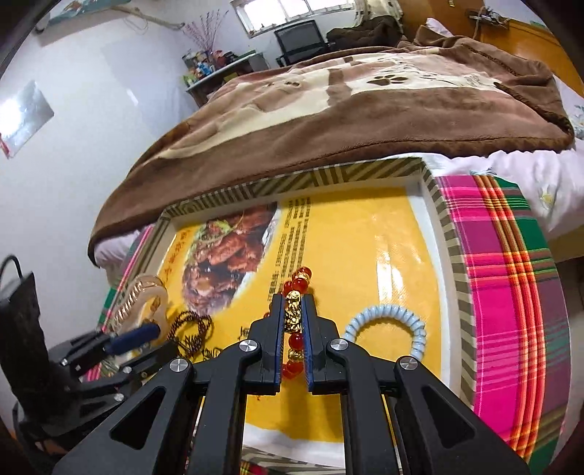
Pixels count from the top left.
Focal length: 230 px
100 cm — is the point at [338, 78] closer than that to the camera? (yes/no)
Yes

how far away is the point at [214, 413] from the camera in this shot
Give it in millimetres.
The point at [214, 413] sits about 47 mm away.

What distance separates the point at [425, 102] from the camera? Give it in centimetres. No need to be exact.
Somewhere near 38 cm.

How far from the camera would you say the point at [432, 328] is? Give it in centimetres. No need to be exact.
It's roughly 12 cm from the lens.

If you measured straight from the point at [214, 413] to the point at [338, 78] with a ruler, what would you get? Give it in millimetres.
About 910 mm apart.

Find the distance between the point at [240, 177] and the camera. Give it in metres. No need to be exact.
Depth: 0.39 m.

